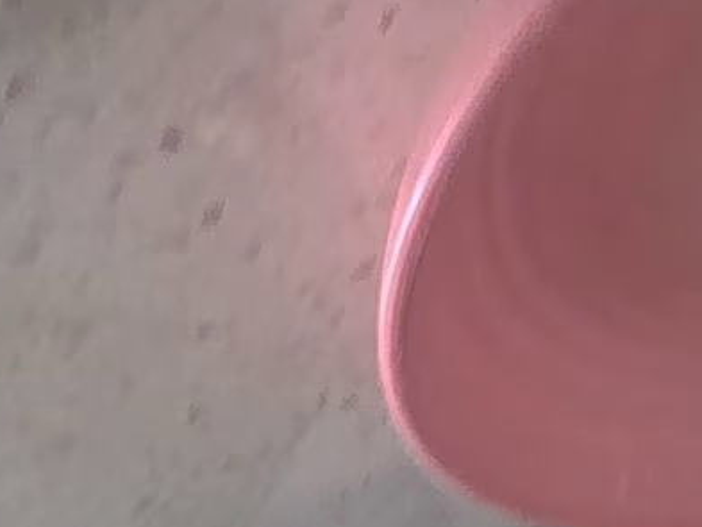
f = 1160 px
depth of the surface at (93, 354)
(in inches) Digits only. 7.1
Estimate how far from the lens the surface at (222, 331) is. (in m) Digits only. 0.184
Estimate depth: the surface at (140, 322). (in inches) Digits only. 7.0
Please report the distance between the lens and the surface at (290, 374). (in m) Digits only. 0.199
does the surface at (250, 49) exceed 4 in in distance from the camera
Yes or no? yes
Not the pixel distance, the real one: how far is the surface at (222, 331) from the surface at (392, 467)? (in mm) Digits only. 67
